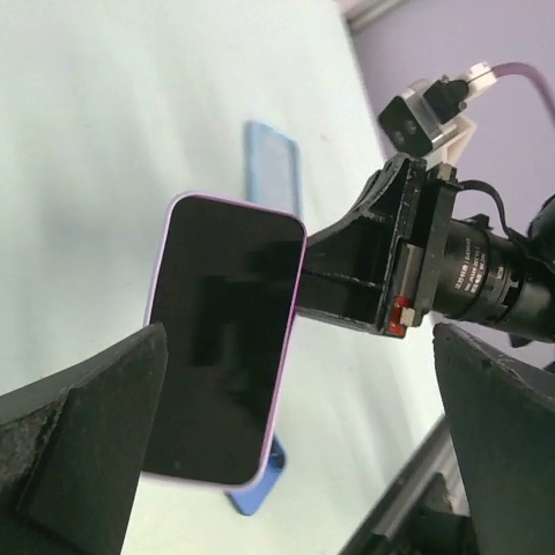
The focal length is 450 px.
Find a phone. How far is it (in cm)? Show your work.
Position in the image: (224, 282)
Endpoints: (191, 480), (239, 203)
Span in the image = √((239 - 191)² + (480 - 203)²) = 281 px
Actual span ≈ 14.3 cm
Distance from the camera = focal length · actual span / span in the image = 450 · 14.3 / 281 = 22.9 cm
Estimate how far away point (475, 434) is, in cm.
11.2
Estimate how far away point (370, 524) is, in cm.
53.7
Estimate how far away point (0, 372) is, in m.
0.276
